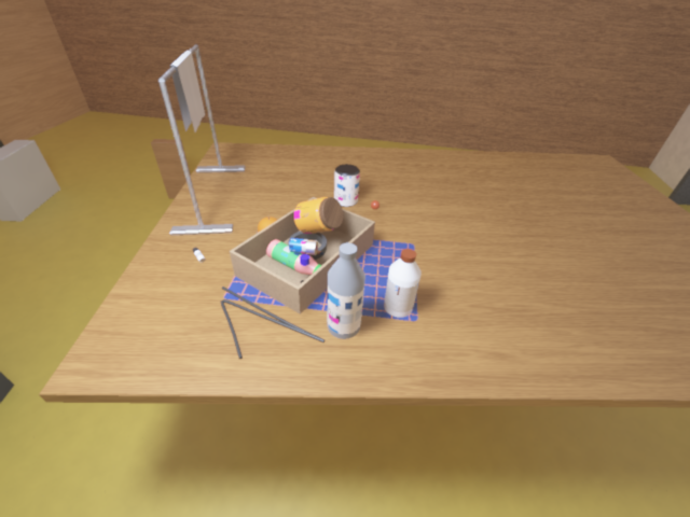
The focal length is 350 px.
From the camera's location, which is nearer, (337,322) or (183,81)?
(337,322)

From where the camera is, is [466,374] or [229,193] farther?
[229,193]

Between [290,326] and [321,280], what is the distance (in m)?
0.123

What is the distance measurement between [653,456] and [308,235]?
4.493 ft

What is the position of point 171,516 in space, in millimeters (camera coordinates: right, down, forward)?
(-495, 738, 1009)

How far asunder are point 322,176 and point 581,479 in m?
1.299

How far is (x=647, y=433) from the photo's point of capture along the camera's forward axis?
1.244 m

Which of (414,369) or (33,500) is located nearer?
(414,369)

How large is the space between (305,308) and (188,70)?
26.02 inches

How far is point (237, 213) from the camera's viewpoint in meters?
1.035

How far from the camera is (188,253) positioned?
890 mm

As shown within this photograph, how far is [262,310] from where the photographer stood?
74.9 cm

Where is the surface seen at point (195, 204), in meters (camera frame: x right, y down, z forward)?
(-0.381, -0.139, 0.902)

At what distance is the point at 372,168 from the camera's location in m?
1.296

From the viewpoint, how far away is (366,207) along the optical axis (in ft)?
3.575

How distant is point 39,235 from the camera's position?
6.442 feet

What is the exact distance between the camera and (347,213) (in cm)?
92.8
